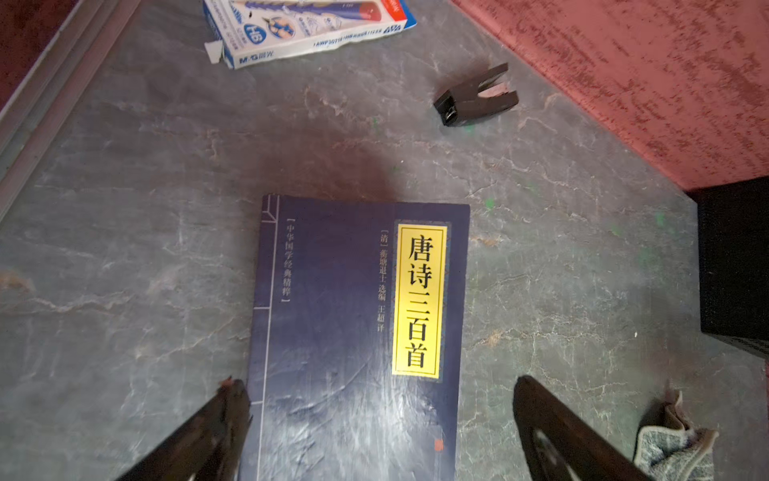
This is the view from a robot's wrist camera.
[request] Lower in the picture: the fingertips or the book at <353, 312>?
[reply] the fingertips
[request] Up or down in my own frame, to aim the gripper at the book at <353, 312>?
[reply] down
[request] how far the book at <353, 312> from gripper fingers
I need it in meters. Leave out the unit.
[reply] 0.082
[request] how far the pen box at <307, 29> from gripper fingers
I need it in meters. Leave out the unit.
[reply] 0.275
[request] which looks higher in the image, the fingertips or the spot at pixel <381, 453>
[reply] the fingertips
